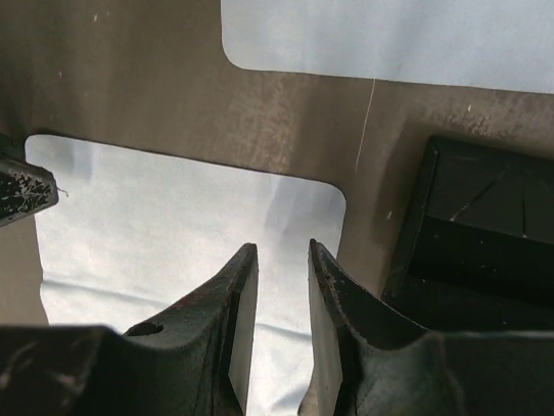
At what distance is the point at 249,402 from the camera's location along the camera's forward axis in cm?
20.7

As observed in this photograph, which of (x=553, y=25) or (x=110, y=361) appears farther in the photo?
(x=553, y=25)

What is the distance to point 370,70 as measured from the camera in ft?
0.44

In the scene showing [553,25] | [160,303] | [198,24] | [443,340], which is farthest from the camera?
[160,303]

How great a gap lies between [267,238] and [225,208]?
0.85 inches

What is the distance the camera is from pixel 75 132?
169 millimetres

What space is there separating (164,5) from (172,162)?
58mm

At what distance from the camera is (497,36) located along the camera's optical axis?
123 millimetres

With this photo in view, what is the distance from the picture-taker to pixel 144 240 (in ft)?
0.60

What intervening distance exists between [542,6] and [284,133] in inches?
3.64

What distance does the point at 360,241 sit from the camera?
16.1 centimetres

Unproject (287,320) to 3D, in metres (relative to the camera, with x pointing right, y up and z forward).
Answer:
(0.005, -0.051, 0.183)

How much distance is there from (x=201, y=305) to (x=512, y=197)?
93 millimetres

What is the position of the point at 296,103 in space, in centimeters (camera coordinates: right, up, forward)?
(0.7, 3.8, 14.5)

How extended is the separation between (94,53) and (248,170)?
74 mm

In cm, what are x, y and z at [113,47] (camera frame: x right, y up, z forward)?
(-6.2, 6.1, 15.2)

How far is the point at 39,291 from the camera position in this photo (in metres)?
0.21

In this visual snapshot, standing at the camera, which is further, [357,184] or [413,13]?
[357,184]

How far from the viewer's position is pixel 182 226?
0.17m

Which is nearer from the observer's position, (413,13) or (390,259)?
(413,13)

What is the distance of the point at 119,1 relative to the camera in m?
0.14

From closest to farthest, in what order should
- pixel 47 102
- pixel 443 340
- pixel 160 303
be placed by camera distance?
pixel 443 340 → pixel 47 102 → pixel 160 303

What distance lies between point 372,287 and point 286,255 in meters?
0.04
